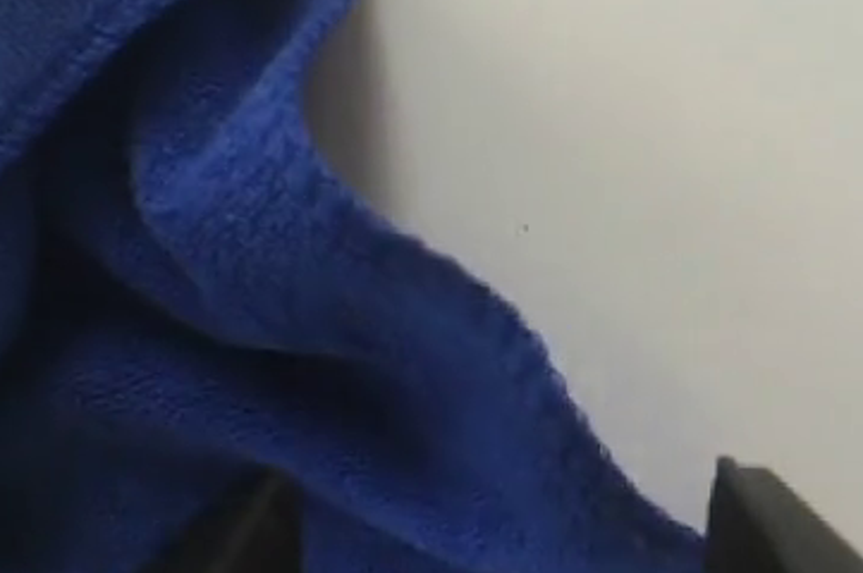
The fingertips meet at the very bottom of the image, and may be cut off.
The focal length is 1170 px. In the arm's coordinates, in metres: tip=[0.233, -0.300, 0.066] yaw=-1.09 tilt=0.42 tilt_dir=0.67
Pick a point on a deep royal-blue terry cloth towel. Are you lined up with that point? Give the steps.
Deep royal-blue terry cloth towel: pixel (56, 278)
Going straight down, the gripper lands at: (516, 509)
Error right in the picture ≈ -0.062 m
Error up in the picture ≈ 0.029 m
Picture right, in the arm's axes = (cos(yaw), sin(yaw)) = (cos(-1.09), sin(-1.09)) = (0.462, -0.887)
Picture up, in the arm's axes = (-sin(yaw), cos(yaw)) = (0.887, 0.462)
Move = error right · picture right + error up · picture up = -0.062 · (0.462, -0.887) + 0.029 · (0.887, 0.462) = (-0.003, 0.068) m
New position = tip + move = (0.233, -0.300) + (-0.003, 0.068) = (0.230, -0.232) m
Distance to move = √((-0.003)² + 0.068²) = 0.068 m
Lined up (within 0.02 m)? 0.068 ≥ 0.02, so no
